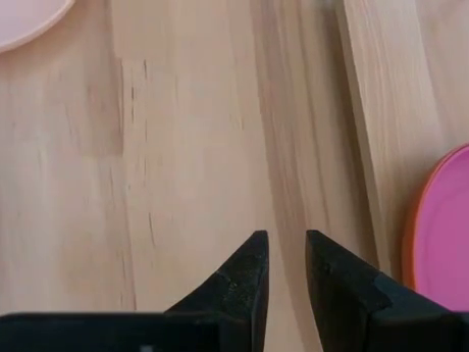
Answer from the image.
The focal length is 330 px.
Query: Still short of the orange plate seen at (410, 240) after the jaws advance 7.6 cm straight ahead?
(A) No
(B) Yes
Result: B
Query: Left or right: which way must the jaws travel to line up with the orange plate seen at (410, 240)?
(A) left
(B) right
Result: B
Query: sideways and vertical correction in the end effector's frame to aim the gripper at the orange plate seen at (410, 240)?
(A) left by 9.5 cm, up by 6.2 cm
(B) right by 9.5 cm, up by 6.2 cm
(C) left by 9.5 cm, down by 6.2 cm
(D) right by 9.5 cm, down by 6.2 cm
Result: D
